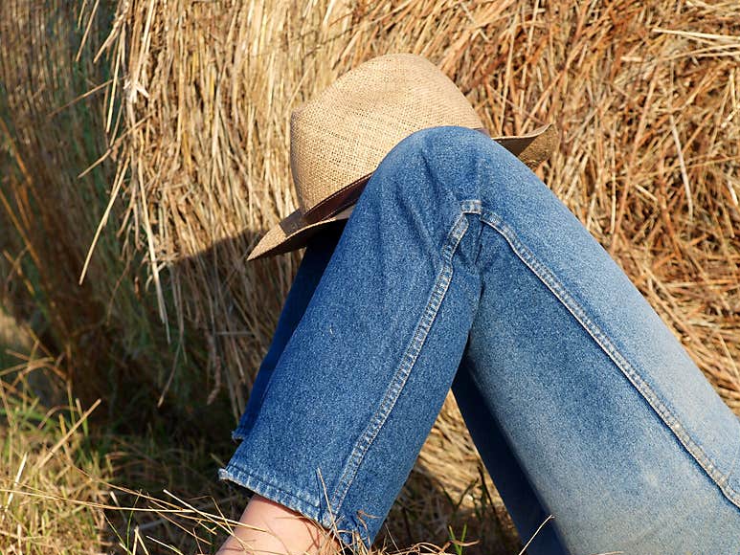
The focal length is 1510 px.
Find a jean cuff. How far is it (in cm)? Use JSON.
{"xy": [301, 507], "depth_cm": 135.8}
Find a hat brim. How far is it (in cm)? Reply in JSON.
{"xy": [302, 233], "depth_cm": 157.9}
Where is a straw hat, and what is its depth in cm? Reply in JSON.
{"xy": [370, 137], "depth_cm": 157.8}
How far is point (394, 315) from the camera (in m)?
1.360
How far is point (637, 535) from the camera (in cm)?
141.8
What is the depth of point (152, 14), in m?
1.916
